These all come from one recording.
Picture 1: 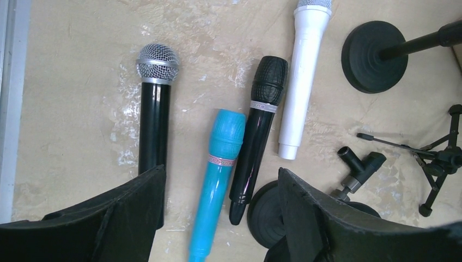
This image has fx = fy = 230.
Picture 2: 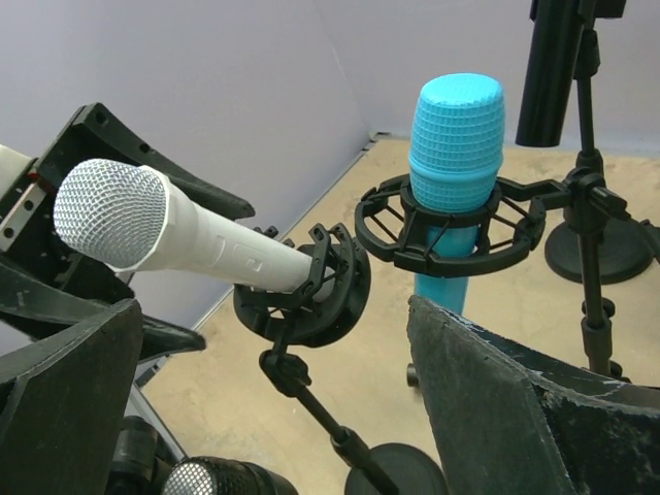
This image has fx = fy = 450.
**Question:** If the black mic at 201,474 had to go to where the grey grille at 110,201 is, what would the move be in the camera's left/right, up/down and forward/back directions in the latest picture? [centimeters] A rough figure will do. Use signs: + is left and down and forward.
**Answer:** [3, -13, -4]

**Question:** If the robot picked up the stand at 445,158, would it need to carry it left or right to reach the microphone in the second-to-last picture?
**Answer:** left

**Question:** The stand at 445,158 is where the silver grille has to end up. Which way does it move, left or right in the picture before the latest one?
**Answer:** right

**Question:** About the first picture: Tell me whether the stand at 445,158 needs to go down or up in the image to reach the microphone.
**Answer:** up

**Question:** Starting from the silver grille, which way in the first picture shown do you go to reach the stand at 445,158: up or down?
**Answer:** down

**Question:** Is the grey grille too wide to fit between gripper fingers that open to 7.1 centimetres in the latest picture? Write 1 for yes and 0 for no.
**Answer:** 0

